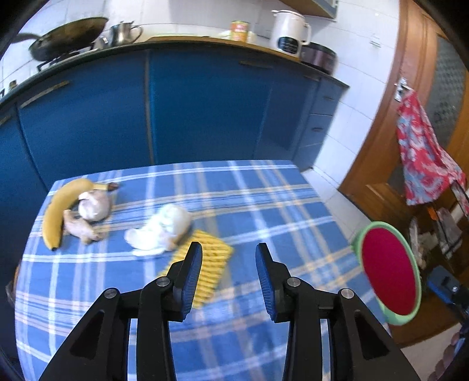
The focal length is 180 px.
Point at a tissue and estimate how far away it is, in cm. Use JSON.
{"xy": [160, 231], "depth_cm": 18.3}
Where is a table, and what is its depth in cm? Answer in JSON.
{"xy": [278, 211], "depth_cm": 27.8}
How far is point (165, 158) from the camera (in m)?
0.568
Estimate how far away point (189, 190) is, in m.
0.284
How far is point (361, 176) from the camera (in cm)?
105.9
